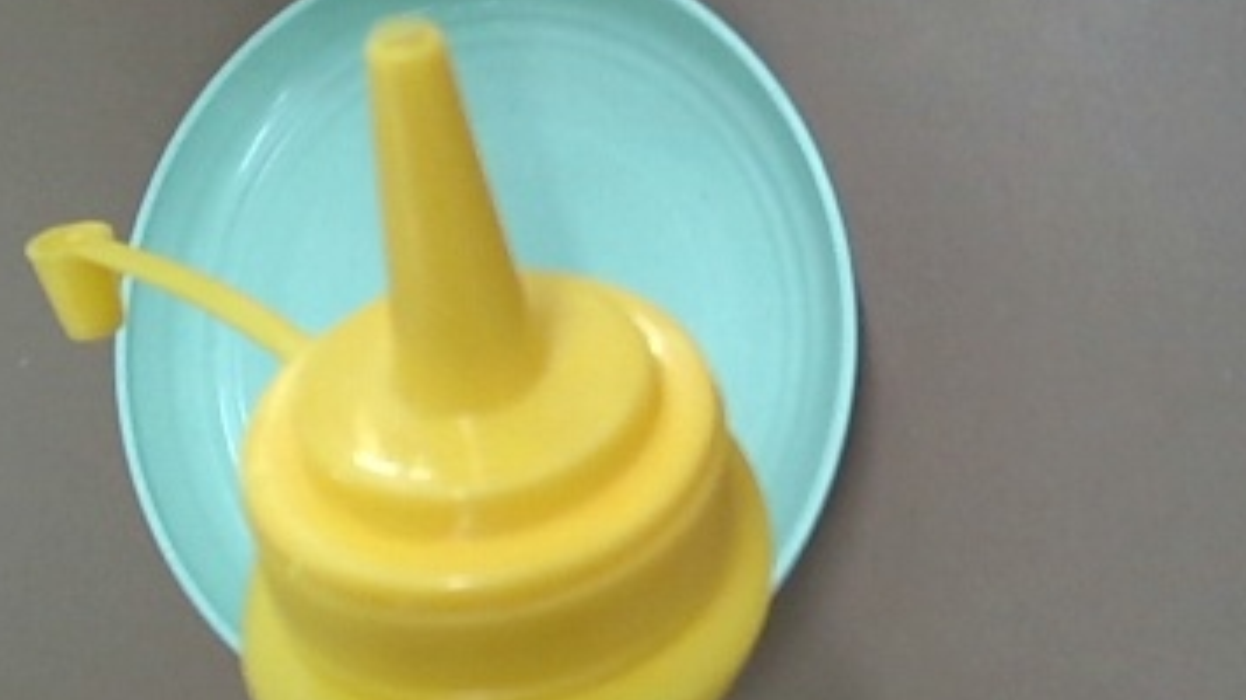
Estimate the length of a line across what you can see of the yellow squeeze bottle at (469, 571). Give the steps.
Real span ≈ 4.3 cm
Endpoints: (248, 689), (728, 435)
Span in the image = √((728 - 248)² + (689 - 435)²) = 543 px
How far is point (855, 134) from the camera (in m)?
0.335
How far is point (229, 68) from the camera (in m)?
0.360
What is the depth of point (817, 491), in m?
0.303
